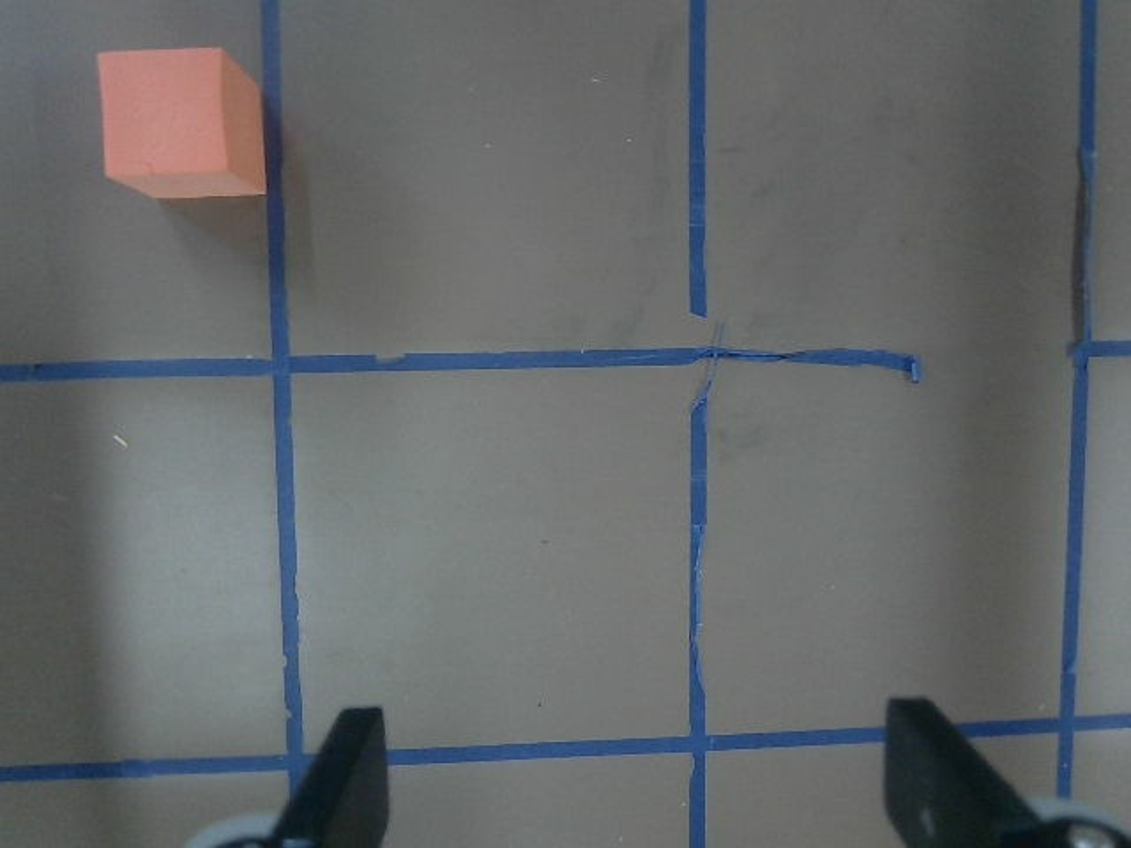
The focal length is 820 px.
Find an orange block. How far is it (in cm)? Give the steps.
Location: (182, 110)
Endpoints: (103, 127), (260, 119)
Span in pixels = √((260 - 103)² + (127 - 119)²) = 157 px
True span ≈ 7.9 cm
Depth = focal length · true span / span in pixels = 820 · 7.9 / 157 = 41.3 cm
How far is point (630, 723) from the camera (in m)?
0.509
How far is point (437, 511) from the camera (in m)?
0.489
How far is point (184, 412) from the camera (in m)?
0.475
